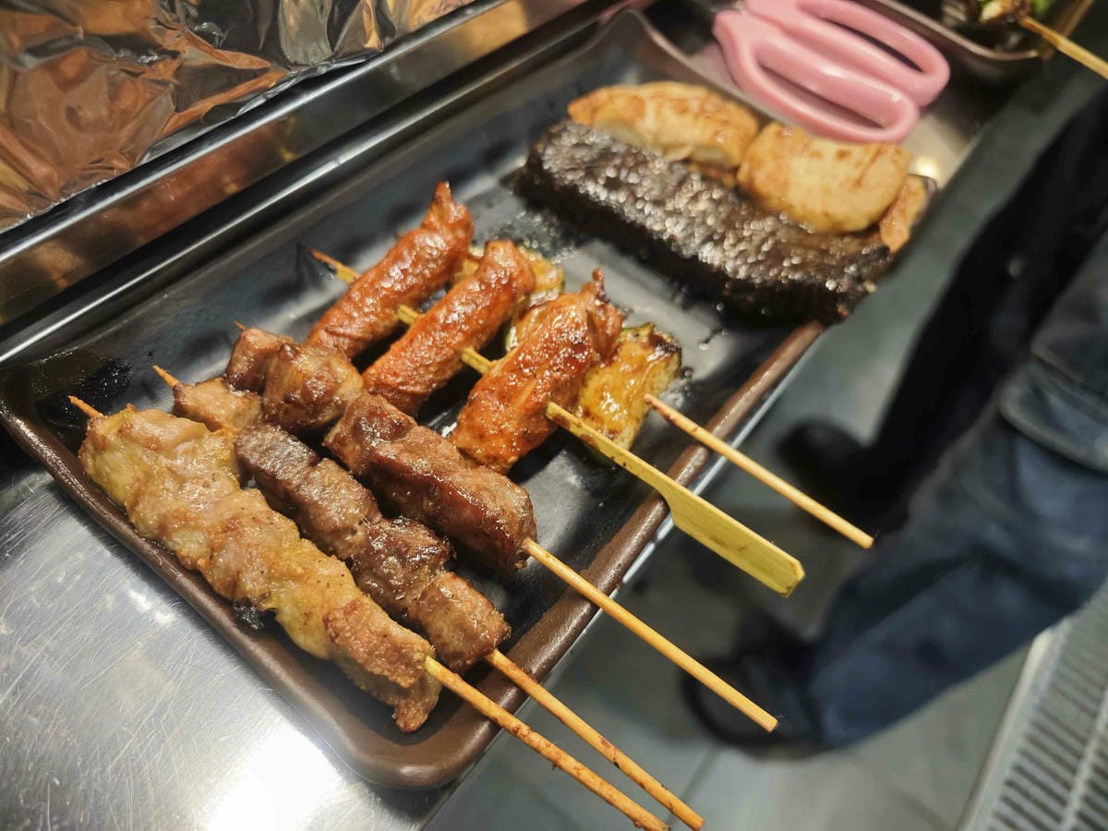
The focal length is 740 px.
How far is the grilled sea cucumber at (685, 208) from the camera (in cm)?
25.0
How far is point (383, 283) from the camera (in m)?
0.21
